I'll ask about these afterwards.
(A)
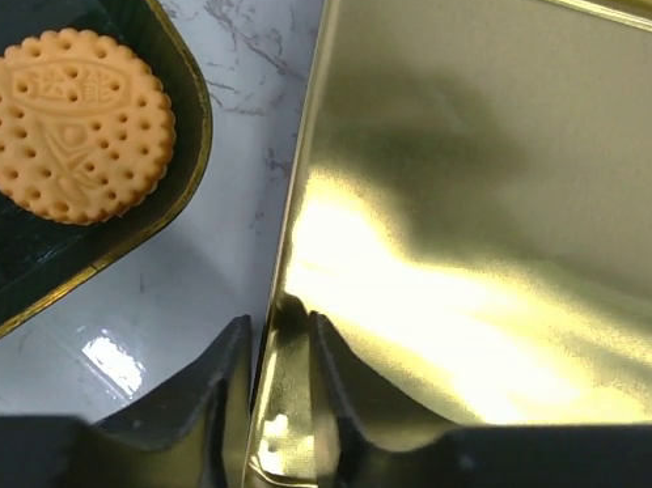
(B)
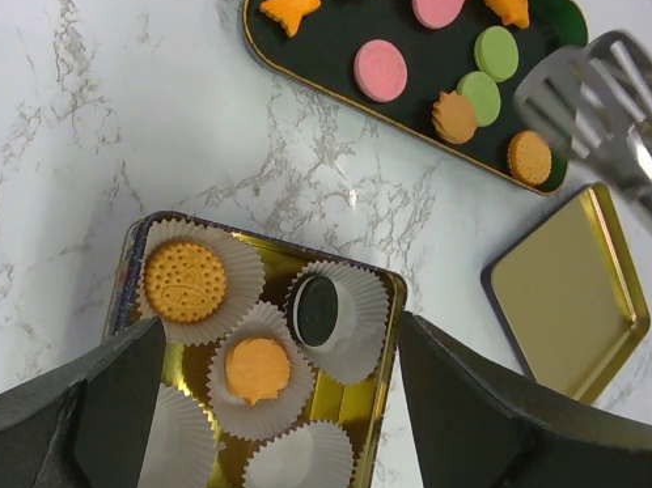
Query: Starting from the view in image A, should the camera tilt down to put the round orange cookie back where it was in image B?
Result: no
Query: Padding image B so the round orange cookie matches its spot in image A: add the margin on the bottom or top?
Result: bottom
